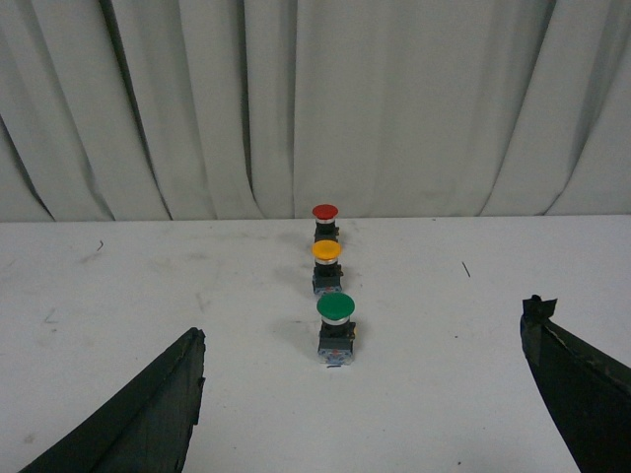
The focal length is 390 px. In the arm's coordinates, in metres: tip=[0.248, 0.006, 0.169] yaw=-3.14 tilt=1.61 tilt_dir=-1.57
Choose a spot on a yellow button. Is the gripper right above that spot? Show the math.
Yellow button: at (326, 264)
Going straight down, the gripper lands: below the image
Offset right in the image ≈ -0.001 m
Offset up in the image ≈ 0.340 m
Image right, in the arm's axes = (cos(yaw), sin(yaw)) = (cos(-3.14), sin(-3.14)) = (-1.000, -0.002)
Image up, in the arm's axes = (-sin(yaw), cos(yaw)) = (0.002, -1.000)
Move = offset right × image right + offset up × image up = -0.001 × (-1.000, -0.002) + 0.340 × (0.002, -1.000) = (0.002, -0.340) m
Target = tip + move = (0.248, 0.006) + (0.002, -0.340) = (0.250, -0.334) m
Length of the move = √(0.002² + (-0.340)²) = 0.340 m
Lined up (within 0.02 m)? 0.340 ≥ 0.02, so no
